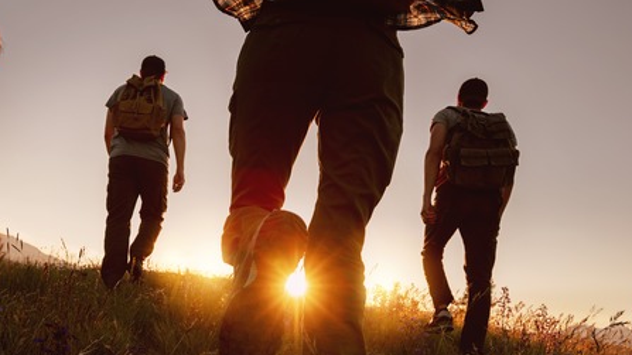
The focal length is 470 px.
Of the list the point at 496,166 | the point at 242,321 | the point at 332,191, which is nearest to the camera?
the point at 242,321

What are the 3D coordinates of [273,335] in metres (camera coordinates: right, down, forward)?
(-0.15, 0.53, 1.54)

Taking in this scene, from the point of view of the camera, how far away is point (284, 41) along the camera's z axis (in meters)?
1.86

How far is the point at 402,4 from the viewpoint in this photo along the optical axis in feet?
6.36

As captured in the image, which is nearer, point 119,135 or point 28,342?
point 28,342

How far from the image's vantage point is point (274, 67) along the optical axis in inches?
72.9

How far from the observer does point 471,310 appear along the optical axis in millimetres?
3708

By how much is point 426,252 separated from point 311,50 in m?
3.25

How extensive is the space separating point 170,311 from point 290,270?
2096 mm

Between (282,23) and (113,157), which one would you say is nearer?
(282,23)

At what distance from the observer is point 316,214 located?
180 cm

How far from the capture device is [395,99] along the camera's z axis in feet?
6.32

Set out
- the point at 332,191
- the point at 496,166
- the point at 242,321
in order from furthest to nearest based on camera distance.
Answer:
1. the point at 496,166
2. the point at 332,191
3. the point at 242,321

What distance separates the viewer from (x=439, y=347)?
353cm

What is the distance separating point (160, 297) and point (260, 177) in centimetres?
228

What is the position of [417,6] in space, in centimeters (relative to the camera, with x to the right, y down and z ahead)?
(50, -86, 246)

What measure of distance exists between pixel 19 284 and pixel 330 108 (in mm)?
3350

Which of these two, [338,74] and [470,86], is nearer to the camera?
[338,74]

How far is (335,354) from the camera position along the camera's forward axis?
1.55m

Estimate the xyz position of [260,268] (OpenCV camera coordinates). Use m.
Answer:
(-0.19, 0.31, 1.55)

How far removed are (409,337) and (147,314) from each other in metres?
2.08

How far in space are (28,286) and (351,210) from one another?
3314 mm

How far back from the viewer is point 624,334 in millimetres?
3419
